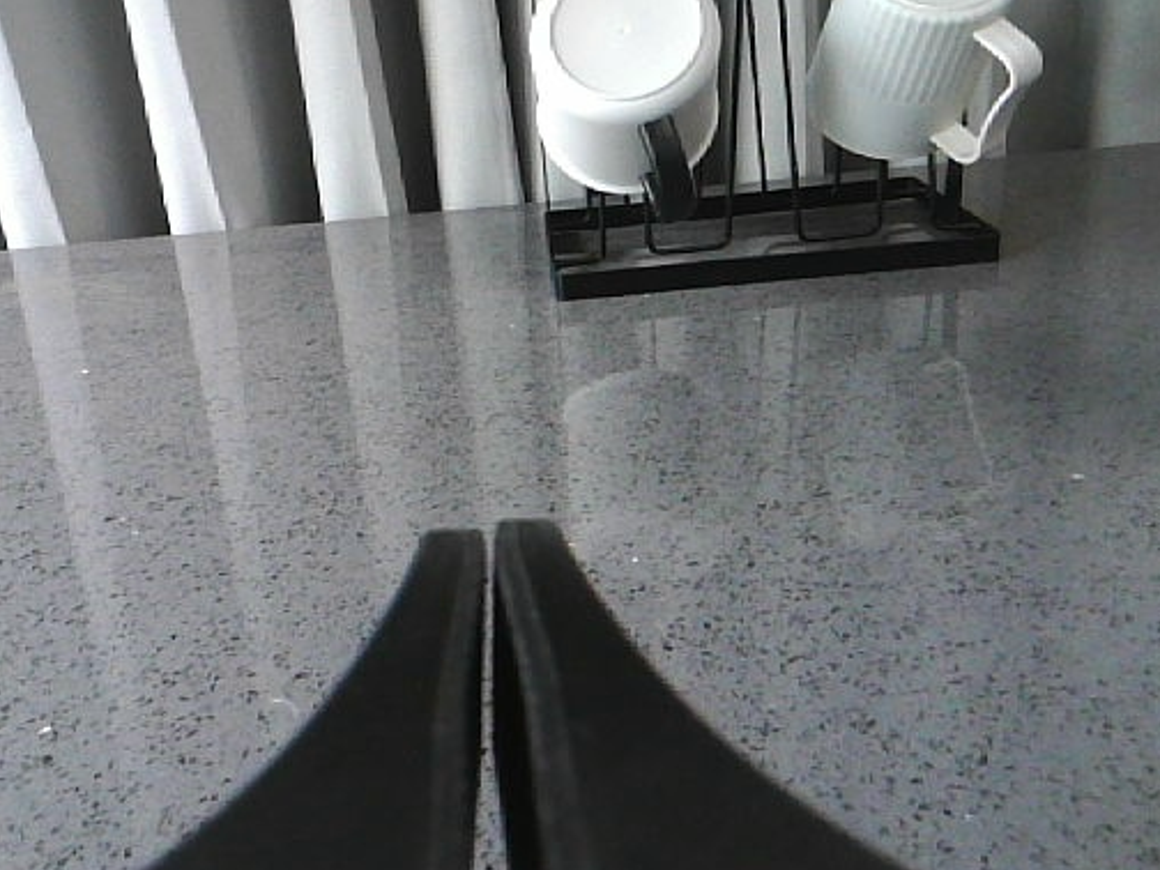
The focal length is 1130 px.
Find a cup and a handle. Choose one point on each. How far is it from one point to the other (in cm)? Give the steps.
Cup: pixel (914, 28), depth ≈ 50.3 cm
Handle: pixel (1011, 47), depth ≈ 49.7 cm
Gap in the image plane ≈ 4.1 cm
Depth gap = 50.3 − 49.7 = 0.6 cm
Straight-line distance = √(gap in the image plane² + depth gap²) = √(4.1² + 0.6²) = 4.1 cm
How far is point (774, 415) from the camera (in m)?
0.429
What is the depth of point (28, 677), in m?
0.322
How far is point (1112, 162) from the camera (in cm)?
70.8
